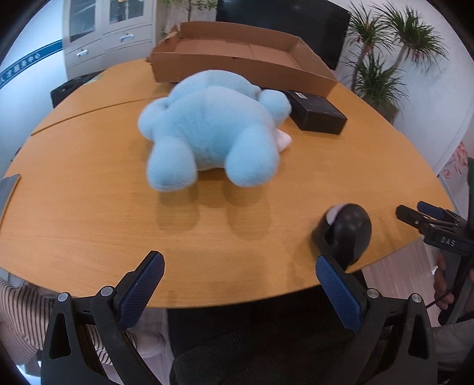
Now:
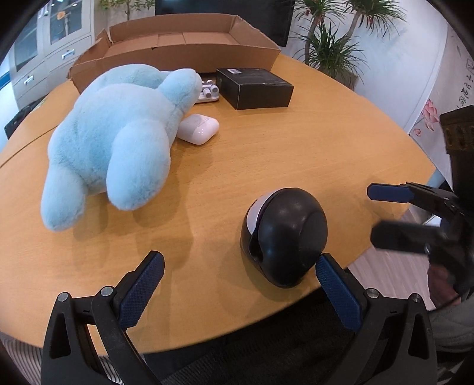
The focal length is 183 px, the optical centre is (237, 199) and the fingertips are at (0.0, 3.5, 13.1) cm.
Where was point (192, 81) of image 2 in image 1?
[287, 104]
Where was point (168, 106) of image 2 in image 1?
[271, 120]
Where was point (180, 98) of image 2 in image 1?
[278, 115]
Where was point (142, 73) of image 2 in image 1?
[243, 84]
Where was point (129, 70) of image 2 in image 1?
[233, 79]
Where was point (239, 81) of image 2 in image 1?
[307, 107]
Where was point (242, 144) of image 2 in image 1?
[306, 159]
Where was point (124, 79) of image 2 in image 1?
[229, 84]
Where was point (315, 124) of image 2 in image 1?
[360, 153]
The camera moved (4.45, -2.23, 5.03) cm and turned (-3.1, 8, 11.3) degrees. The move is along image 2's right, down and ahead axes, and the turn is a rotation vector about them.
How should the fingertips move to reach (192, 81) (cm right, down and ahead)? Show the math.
In image 1: (287, 104)
Lens distortion: too large to triangulate
Estimated depth ≈ 12.6 cm
Right of the camera ≈ -3.8 cm
Down from the camera ≈ -9.9 cm
From the fingertips = (right, down, depth) − fingertips = (-3.8, -9.9, 12.6) − (0.0, 3.5, 13.1) = (-3.8, -13.4, -0.5) cm
Between the fingers? no
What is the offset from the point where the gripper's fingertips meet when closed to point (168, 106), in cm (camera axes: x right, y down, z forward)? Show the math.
In image 1: (271, 120)
Lens distortion: too large to triangulate
Estimated depth ≈ 11.5 cm
Right of the camera ≈ -5.1 cm
Down from the camera ≈ -6.8 cm
From the fingertips = (right, down, depth) − fingertips = (-5.1, -6.8, 11.5) − (0.0, 3.5, 13.1) = (-5.1, -10.3, -1.6) cm
Between the fingers? no
